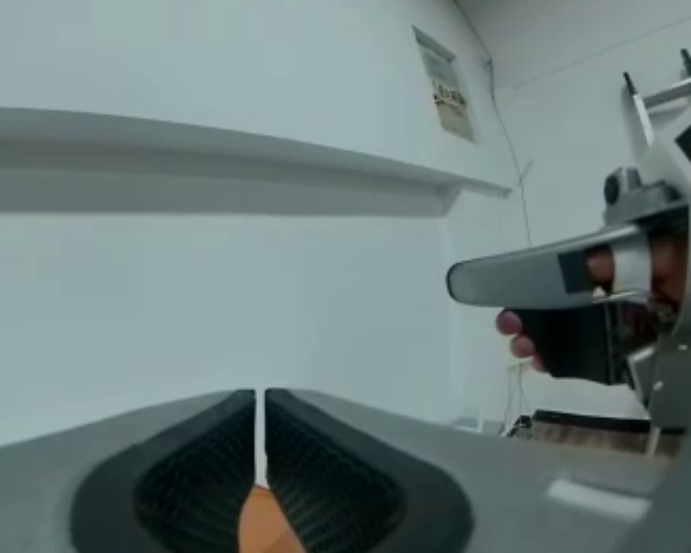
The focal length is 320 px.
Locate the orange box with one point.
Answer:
(268, 541)

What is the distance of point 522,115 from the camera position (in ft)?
6.05

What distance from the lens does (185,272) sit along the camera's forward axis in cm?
66.7

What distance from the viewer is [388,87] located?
1037mm

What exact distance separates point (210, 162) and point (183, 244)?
229mm

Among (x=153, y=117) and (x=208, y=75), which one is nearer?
(x=153, y=117)

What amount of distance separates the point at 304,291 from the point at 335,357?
23.7cm

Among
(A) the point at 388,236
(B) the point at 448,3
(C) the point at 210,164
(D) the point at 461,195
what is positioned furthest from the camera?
(B) the point at 448,3

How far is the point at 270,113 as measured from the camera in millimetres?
665

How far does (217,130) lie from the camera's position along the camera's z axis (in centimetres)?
58.0

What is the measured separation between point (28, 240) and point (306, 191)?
73.6 centimetres

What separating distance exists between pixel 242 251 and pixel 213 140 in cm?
28.4

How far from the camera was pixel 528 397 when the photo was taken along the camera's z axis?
1.89 meters

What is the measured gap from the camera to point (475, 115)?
65.20 inches

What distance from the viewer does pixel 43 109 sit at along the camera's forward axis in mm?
334

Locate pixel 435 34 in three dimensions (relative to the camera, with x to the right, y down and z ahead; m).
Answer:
(0.546, -1.256, 1.465)

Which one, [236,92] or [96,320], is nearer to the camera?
[96,320]

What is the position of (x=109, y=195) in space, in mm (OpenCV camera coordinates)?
(-496, -167, 544)
